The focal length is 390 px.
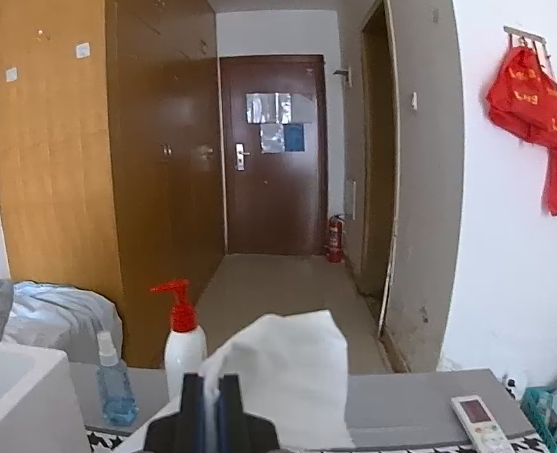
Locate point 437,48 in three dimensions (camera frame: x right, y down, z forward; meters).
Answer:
(0.650, -0.713, 1.331)

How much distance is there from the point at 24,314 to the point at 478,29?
1.994 m

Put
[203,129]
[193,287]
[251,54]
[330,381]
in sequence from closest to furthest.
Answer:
[330,381]
[193,287]
[203,129]
[251,54]

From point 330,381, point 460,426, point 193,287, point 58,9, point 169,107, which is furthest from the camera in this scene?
point 193,287

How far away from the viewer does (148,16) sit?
5.526ft

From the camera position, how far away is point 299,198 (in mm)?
3872

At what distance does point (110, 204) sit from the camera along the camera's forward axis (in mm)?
1380

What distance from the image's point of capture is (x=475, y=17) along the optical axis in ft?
3.642

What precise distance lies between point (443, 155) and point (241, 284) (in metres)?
2.095

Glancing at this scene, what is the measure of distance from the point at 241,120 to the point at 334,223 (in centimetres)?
134.6

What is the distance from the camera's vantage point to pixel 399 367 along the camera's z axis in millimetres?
1770

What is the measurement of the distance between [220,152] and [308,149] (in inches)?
33.90

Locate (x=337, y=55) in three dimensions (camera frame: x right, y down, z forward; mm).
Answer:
(644, -1707, 3600)

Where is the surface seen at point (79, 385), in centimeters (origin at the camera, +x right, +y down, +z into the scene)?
(-29.8, 23.7, 49.4)

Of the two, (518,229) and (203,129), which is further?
(203,129)

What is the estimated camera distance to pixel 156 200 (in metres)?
1.875

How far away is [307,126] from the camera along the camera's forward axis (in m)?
3.744

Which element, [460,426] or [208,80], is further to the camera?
[208,80]

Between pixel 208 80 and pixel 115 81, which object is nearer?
pixel 115 81

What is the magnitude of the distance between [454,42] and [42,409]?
1493 millimetres

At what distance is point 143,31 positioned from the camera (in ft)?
5.378

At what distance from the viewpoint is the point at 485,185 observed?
122.3 cm

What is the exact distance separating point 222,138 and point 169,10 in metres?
1.800
